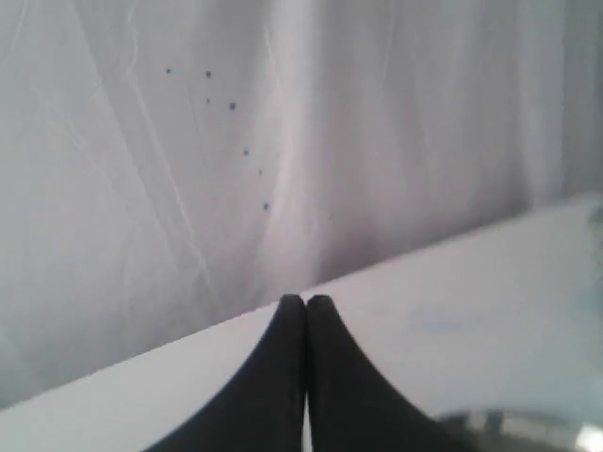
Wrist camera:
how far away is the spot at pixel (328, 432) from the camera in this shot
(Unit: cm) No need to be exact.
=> 6 centimetres
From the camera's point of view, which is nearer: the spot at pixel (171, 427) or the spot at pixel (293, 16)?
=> the spot at pixel (171, 427)
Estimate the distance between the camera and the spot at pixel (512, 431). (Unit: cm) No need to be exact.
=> 44 centimetres
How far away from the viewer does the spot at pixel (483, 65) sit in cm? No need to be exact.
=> 77 centimetres
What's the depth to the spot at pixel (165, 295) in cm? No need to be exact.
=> 79 centimetres
